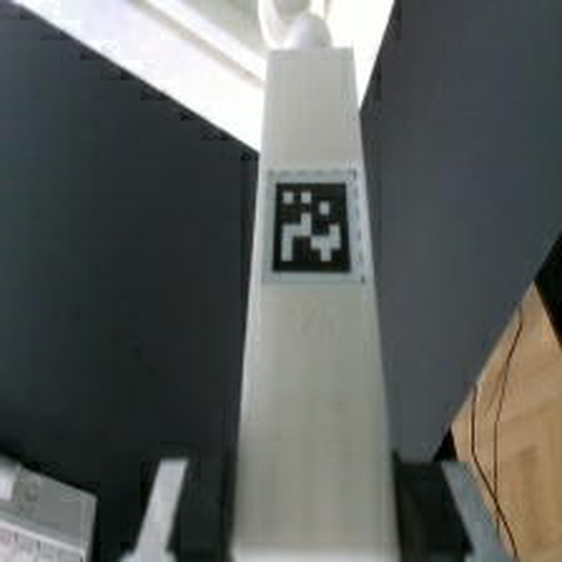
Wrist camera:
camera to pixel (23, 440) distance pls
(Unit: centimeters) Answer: approx. 36cm
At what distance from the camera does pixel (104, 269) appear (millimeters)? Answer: approx. 292mm
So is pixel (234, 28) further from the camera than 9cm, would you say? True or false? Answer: true
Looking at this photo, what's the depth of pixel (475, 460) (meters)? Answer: approx. 1.70m
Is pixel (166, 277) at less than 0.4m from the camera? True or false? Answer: true
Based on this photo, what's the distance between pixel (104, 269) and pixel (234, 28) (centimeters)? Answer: approx. 15cm
